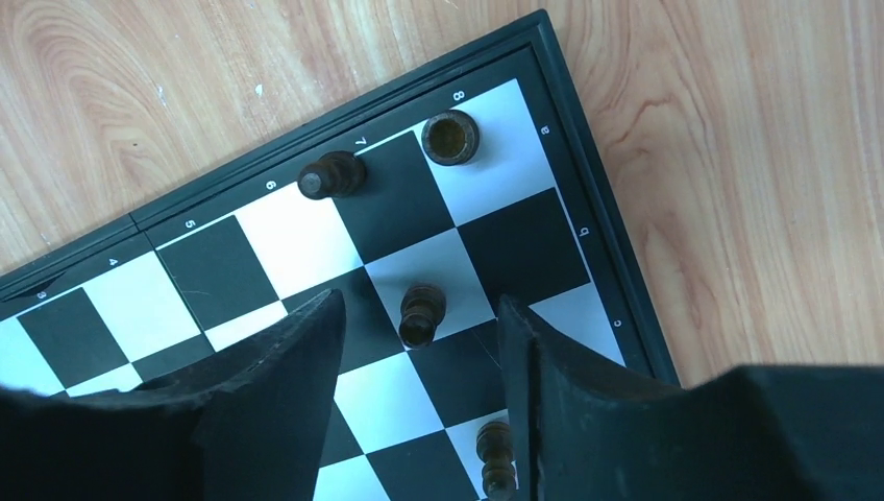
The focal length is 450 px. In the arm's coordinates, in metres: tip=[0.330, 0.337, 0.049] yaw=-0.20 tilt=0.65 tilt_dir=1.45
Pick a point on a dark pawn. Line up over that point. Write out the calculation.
Dark pawn: pixel (333, 176)
Going straight down, the gripper lands at: (419, 302)
Gap right in the picture ~ -0.023 m
Gap up in the picture ~ 0.042 m
Picture right, in the arm's axes = (cos(yaw), sin(yaw)) = (cos(-0.20), sin(-0.20)) = (0.980, -0.199)
Picture up, in the arm's axes = (-sin(yaw), cos(yaw)) = (0.199, 0.980)
Move = gap right * picture right + gap up * picture up = -0.023 * (0.980, -0.199) + 0.042 * (0.199, 0.980) = (-0.014, 0.046) m
Target = tip + move = (0.330, 0.337) + (-0.014, 0.046) = (0.316, 0.383) m
Distance to move = sqrt((-0.014)**2 + 0.046**2) = 0.048 m
Lined up to begin with (within 0.02 m)? 0.048 >= 0.02, so no
